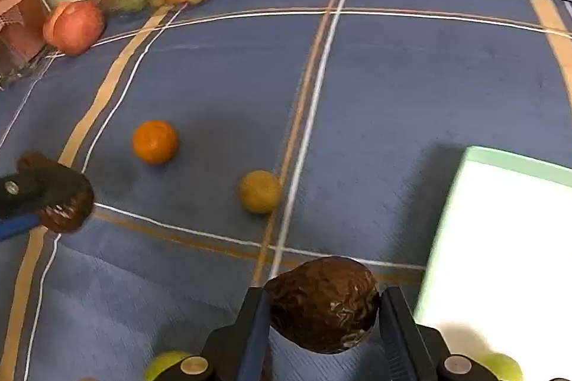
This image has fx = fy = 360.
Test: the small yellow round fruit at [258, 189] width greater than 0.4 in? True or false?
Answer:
True
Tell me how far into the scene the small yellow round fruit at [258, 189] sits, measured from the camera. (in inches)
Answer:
Roughly 8.3 in
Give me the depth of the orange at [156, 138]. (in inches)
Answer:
Roughly 9.4 in
